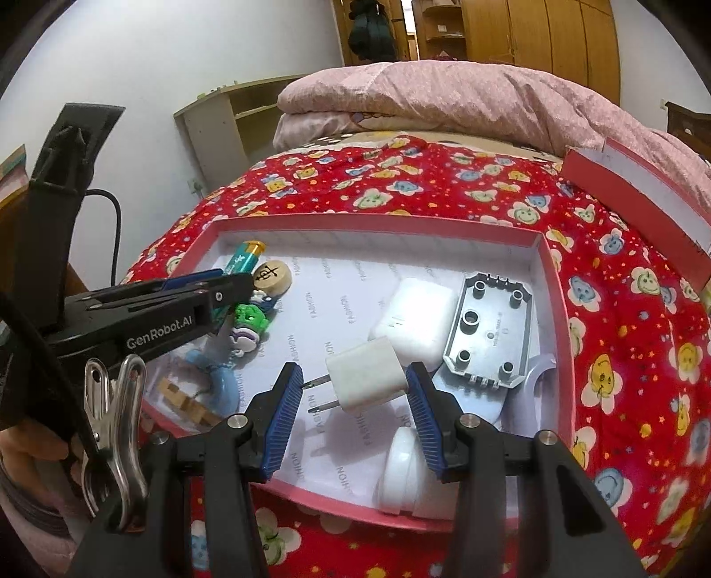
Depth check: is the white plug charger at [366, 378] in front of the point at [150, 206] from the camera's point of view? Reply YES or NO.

YES

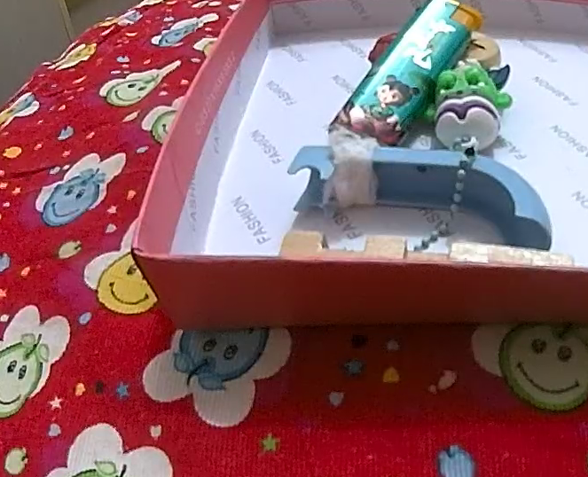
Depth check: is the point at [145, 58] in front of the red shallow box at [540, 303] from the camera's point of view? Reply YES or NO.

NO

